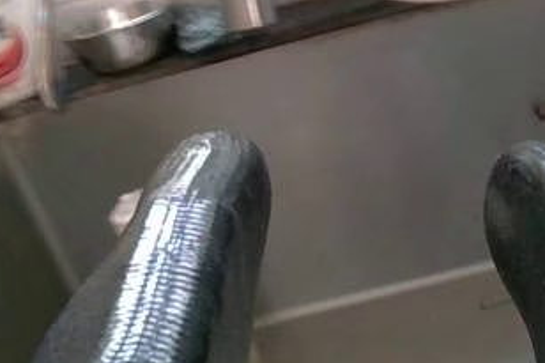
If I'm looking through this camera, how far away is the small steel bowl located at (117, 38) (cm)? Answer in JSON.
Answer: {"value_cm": 46.3}
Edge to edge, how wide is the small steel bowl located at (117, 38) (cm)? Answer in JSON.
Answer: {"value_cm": 6.7}
